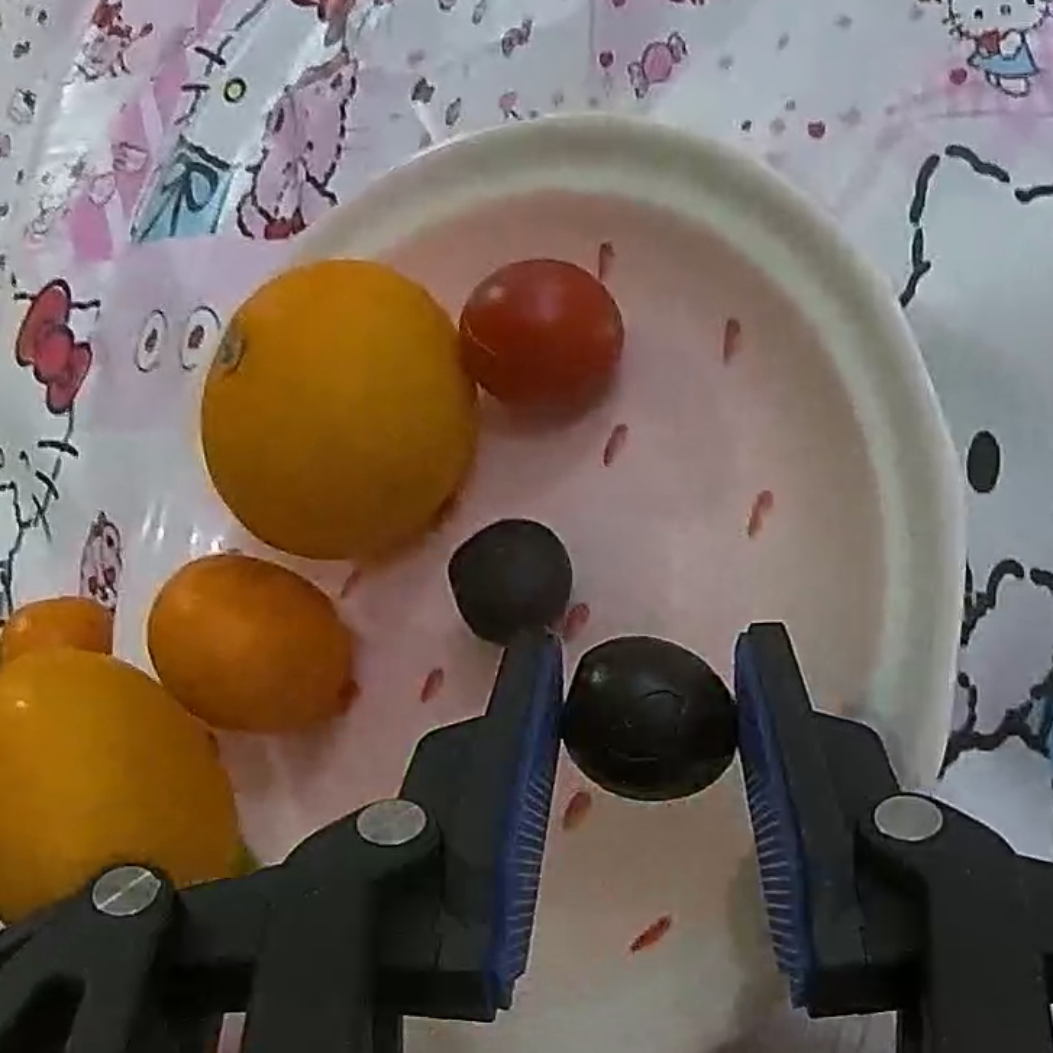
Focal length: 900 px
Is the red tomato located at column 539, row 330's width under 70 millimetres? yep
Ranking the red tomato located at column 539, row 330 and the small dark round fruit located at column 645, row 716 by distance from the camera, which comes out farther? the red tomato
